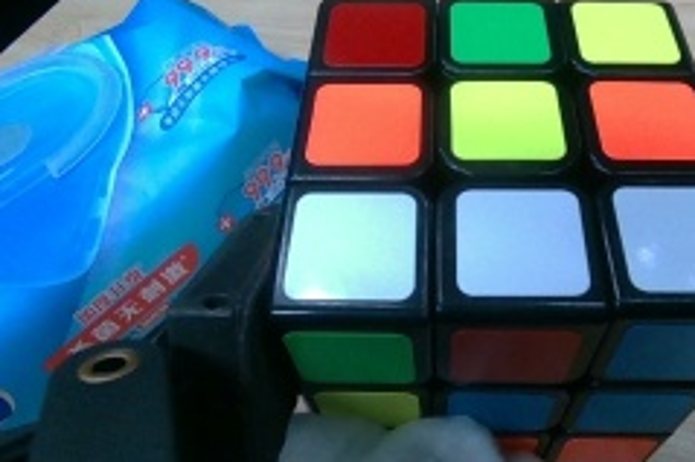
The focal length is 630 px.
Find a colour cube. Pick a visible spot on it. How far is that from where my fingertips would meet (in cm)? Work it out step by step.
Where the fingertips would meet: pixel (479, 254), depth ≈ 11.2 cm
Colour cube: pixel (521, 286), depth ≈ 7.3 cm
Forward = object depth - fingertip depth = 7.3 - 11.2 = -3.9 cm
Right of the fingertips ≈ 0.2 cm
Down from the fingertips ≈ 0.1 cm
Straight-line distance = sqrt(forward^2 + right^2 + down^2) = sqrt((-3.9)^2 + 0.2^2 + 0.1^2) = 3.9 cm
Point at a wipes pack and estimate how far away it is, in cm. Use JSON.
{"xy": [77, 181], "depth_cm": 21.0}
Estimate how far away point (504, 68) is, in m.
0.09
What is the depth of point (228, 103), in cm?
21.5
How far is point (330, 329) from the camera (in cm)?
7.3
